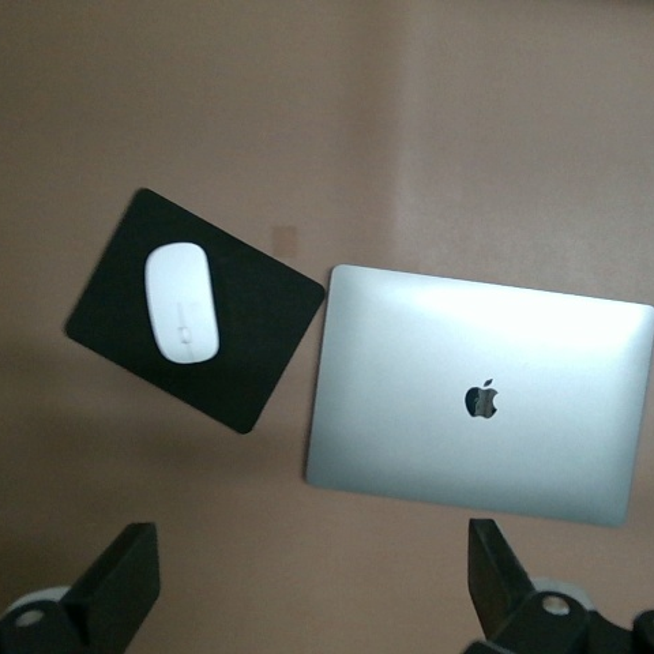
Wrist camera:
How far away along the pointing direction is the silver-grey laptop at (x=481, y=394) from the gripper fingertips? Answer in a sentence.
In the pointing direction, the distance still to close between the jaws and the silver-grey laptop at (x=481, y=394) is 327 mm.

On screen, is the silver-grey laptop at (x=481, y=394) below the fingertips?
No.

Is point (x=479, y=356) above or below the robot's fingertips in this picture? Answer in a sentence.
Point (x=479, y=356) appears above the robot's fingertips in the picture.

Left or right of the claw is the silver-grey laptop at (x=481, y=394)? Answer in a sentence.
With the gripper as reference, the silver-grey laptop at (x=481, y=394) sits to the right.

